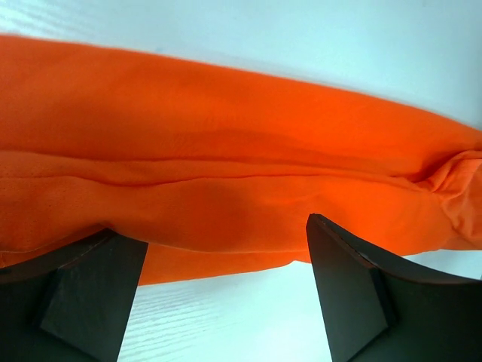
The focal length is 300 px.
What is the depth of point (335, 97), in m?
0.224
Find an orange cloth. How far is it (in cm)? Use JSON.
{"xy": [206, 162], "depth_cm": 17.9}
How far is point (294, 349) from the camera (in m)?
0.297
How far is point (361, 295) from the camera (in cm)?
8.3
